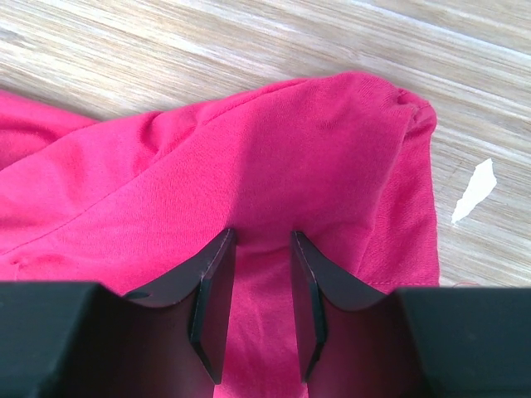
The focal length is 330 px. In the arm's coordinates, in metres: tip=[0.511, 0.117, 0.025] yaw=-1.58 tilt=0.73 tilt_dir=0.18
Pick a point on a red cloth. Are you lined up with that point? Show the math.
Red cloth: pixel (113, 201)
Where the gripper would land, going straight down: (260, 237)
Error right in the image ≈ -0.067 m
Error up in the image ≈ 0.015 m
Image right, in the arm's axes = (cos(yaw), sin(yaw)) = (cos(-1.58), sin(-1.58)) = (-0.009, -1.000)
Image up, in the arm's axes = (-sin(yaw), cos(yaw)) = (1.000, -0.009)
Move = error right × image right + error up × image up = -0.067 × (-0.009, -1.000) + 0.015 × (1.000, -0.009) = (0.016, 0.067) m
Target = tip + move = (0.511, 0.117) + (0.016, 0.067) = (0.527, 0.184) m
Length of the move = √(0.016² + 0.067²) = 0.069 m
Lined up (within 0.02 m)? 0.069 ≥ 0.02, so no
